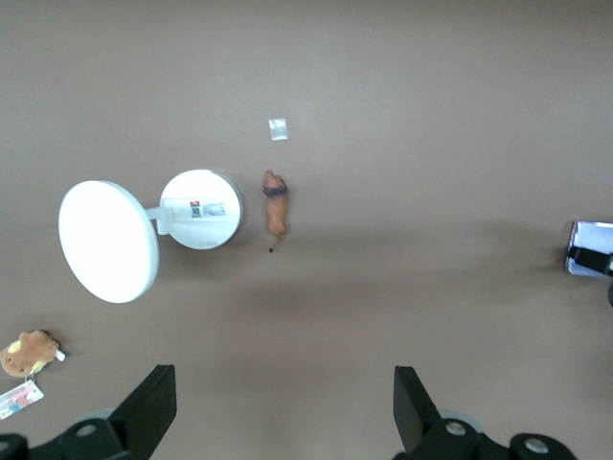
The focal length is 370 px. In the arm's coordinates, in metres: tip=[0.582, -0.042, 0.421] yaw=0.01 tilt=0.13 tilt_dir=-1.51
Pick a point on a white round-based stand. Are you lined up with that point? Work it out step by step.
White round-based stand: at (107, 234)
Where the gripper would land: (301, 215)
Offset right in the picture ≈ -0.174 m
Offset up in the picture ≈ 0.027 m (measured in the arm's xy plane; from this camera angle, the point appears below the landing spot)
Picture right, in the arm's axes = (cos(yaw), sin(yaw)) = (cos(0.01), sin(0.01)) = (1.000, 0.010)
Picture up, in the arm's axes = (-sin(yaw), cos(yaw)) = (-0.010, 1.000)
Move = offset right * picture right + offset up * picture up = -0.174 * (1.000, 0.010) + 0.027 * (-0.010, 1.000) = (-0.174, 0.025) m
Target = tip + move = (0.582, -0.042) + (-0.174, 0.025) = (0.408, -0.017) m
Distance to move = sqrt((-0.174)^2 + 0.025^2) = 0.176 m
Lined up (within 0.02 m)? 0.176 >= 0.02, so no
